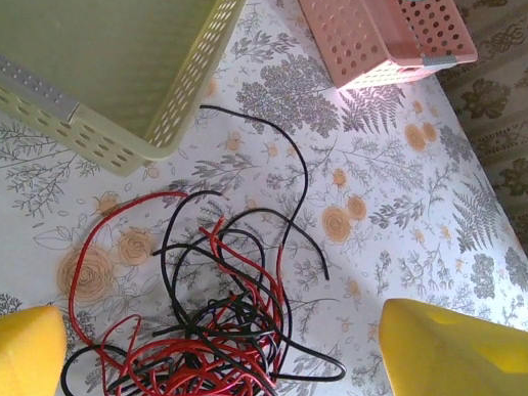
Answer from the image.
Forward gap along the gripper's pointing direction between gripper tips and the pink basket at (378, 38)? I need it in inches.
14.7 inches
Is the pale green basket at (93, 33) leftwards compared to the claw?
yes
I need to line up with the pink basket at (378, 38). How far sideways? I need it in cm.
right: 17.0 centimetres
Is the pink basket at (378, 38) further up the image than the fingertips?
yes
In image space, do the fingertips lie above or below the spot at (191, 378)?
above
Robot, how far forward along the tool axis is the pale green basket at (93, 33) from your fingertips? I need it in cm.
29.4 centimetres
